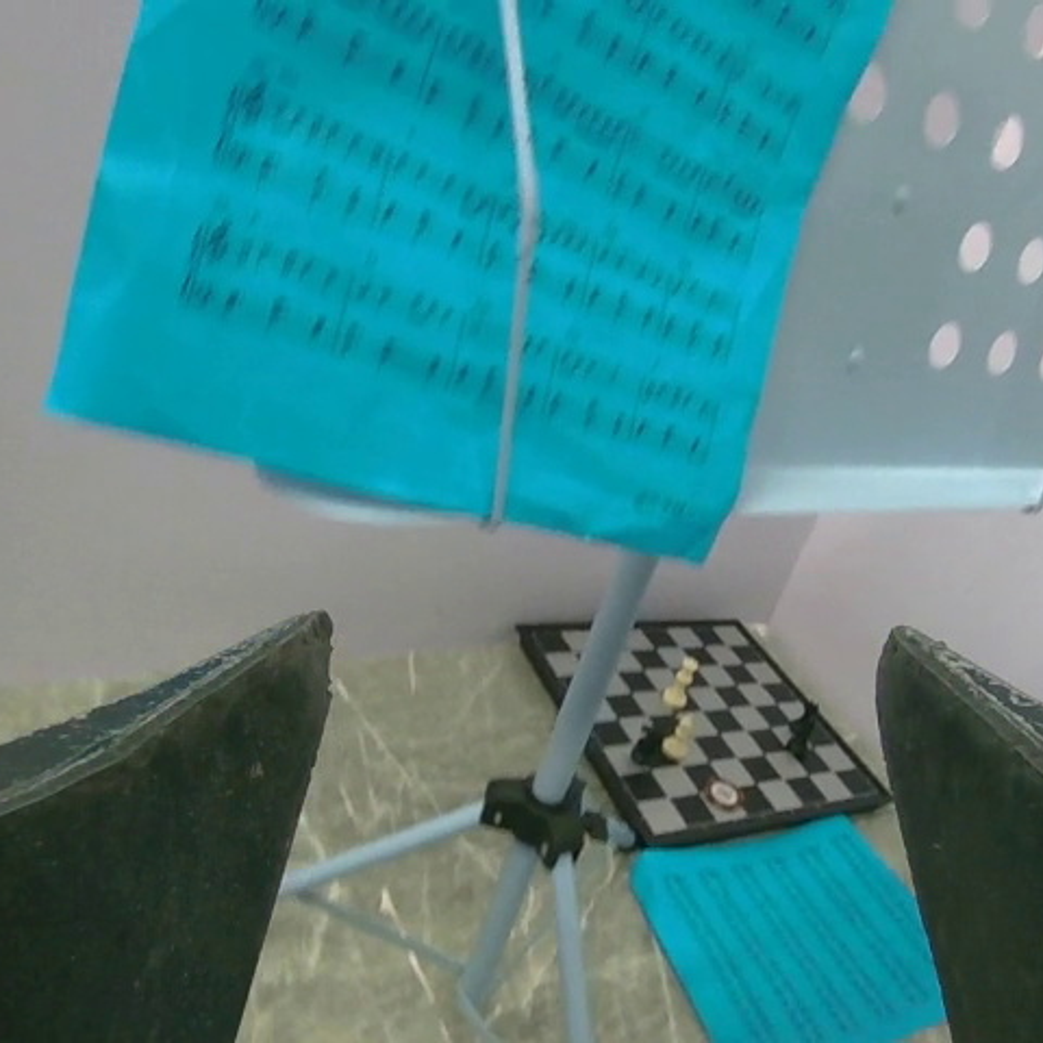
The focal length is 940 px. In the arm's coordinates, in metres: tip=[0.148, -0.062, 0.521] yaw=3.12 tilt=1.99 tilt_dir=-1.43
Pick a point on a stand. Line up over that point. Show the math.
Stand: pixel (561, 818)
Where the gripper would land: below the picture
Error right in the picture ≈ 0.059 m
Error up in the picture ≈ 0.263 m
Picture right, in the arm's axes = (cos(yaw), sin(yaw)) = (cos(3.12), sin(3.12)) = (-1.000, 0.022)
Picture up, in the arm's axes = (-sin(yaw), cos(yaw)) = (-0.022, -1.000)
Move = error right × picture right + error up × picture up = 0.059 × (-1.000, 0.022) + 0.263 × (-0.022, -1.000) = (-0.065, -0.262) m
Goal = tip + move = (0.148, -0.062) + (-0.065, -0.262) = (0.083, -0.324) m
Length of the move = √((-0.065)² + (-0.262)²) = 0.270 m
Lined up to begin with (within 0.02 m)? 0.270 ≥ 0.02, so no
